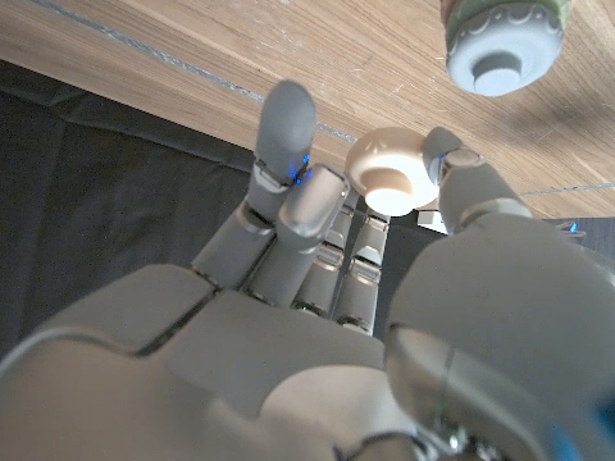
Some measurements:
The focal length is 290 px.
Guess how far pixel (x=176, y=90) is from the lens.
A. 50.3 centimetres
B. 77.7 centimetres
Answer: A
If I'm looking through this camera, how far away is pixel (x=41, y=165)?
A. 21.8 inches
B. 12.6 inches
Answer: A
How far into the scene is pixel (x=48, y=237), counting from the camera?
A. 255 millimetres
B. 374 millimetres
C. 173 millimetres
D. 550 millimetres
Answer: D
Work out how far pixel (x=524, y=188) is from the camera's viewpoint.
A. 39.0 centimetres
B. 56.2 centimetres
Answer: B
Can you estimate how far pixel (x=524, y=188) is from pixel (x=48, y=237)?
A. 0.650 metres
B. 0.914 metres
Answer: B
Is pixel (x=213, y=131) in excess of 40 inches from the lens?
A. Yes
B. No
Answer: B
